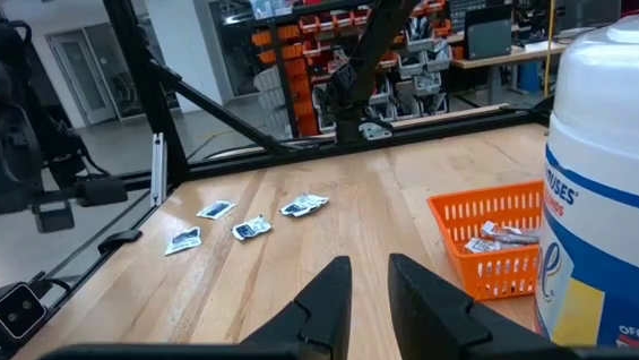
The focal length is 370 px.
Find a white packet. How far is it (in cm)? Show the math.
Position in the image: (188, 239)
Edges: (168, 245), (199, 235)
Apparent span = √((199 - 168)² + (245 - 235)²) = 33 px
Real span ≈ 4.5 cm
Depth = focal length × real span / apparent span = 370 × 4.5 / 33 = 50.5 cm
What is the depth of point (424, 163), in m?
0.62
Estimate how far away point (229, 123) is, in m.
0.72
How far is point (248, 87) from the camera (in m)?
4.69
